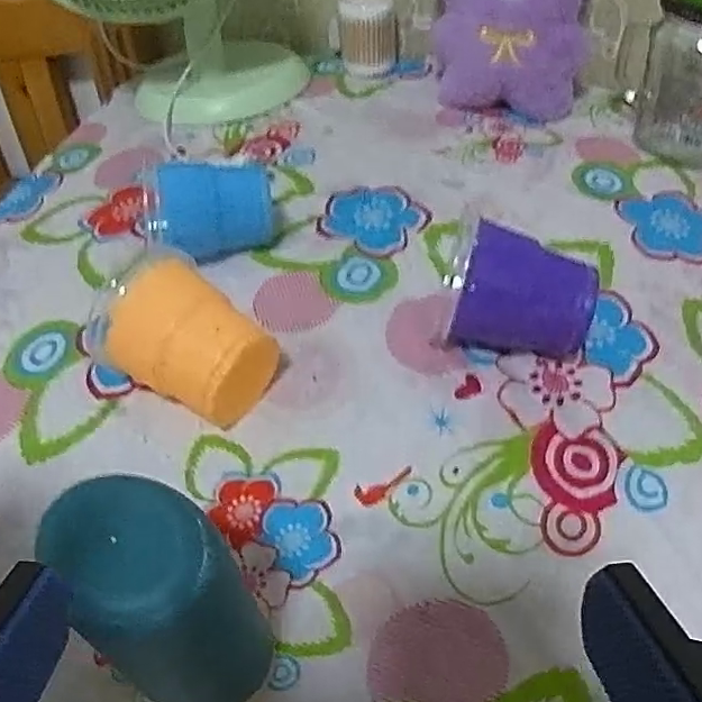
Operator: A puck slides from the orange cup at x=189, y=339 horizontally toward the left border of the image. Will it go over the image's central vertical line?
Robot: no
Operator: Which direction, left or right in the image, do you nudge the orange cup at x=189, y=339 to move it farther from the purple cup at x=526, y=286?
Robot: left
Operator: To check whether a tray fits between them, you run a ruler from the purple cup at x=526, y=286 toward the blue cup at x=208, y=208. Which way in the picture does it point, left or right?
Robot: left
